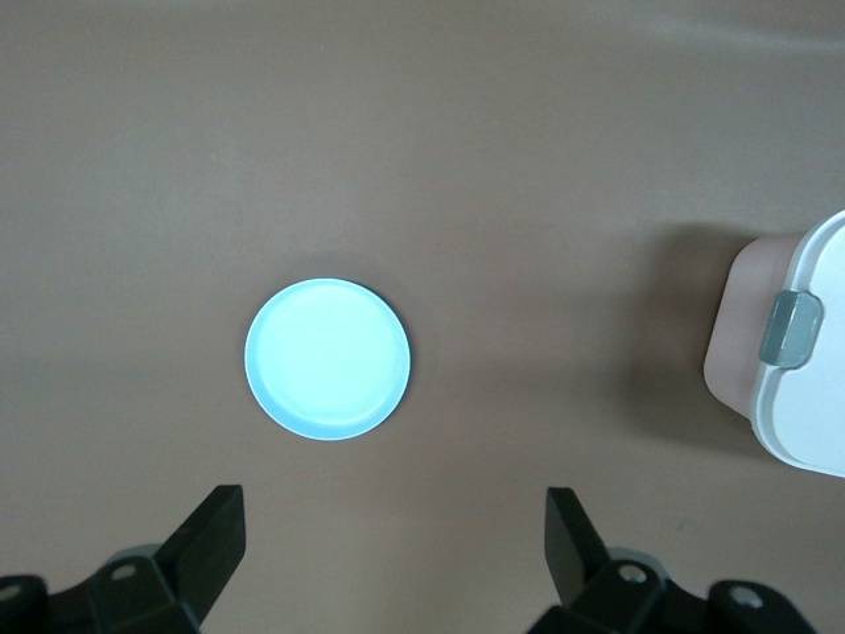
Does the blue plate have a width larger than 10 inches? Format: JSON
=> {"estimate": false}
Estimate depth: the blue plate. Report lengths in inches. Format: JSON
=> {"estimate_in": 23.1}
